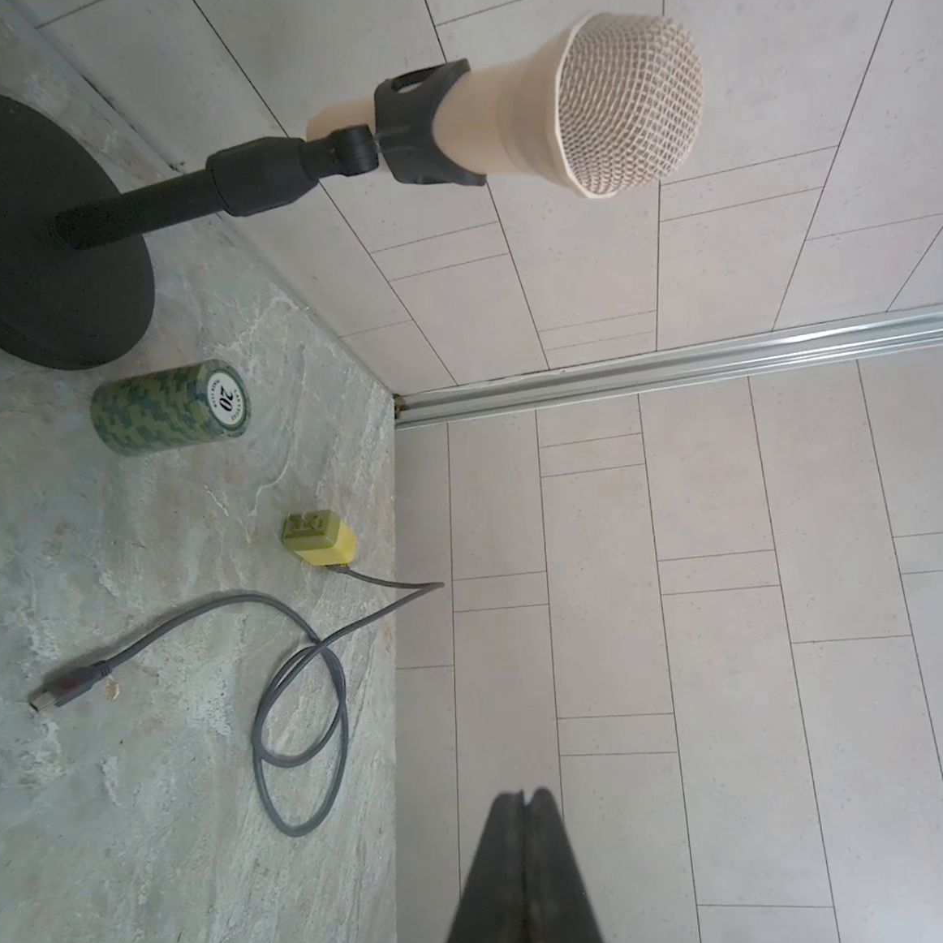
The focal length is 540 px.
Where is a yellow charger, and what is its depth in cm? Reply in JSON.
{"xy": [316, 536], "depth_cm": 41.2}
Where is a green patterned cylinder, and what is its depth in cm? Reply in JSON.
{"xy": [176, 407], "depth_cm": 27.1}
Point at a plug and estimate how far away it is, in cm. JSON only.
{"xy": [73, 682], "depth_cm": 25.1}
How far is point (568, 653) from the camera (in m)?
0.623
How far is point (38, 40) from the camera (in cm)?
27.7
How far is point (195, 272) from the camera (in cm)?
36.2
